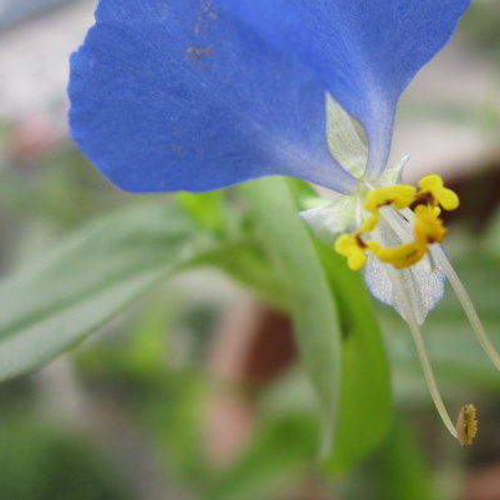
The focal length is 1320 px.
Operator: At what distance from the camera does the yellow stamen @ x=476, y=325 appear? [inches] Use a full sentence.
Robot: As far as I can tell, the yellow stamen @ x=476, y=325 is 2.7 in from the camera.
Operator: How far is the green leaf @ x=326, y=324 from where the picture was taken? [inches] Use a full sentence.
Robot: The distance from the camera to the green leaf @ x=326, y=324 is 2.7 in.
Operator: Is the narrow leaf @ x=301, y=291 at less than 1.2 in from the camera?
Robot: No
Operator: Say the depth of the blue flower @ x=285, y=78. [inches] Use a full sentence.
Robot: From the viewpoint of this photo, the blue flower @ x=285, y=78 is 2.6 in away.
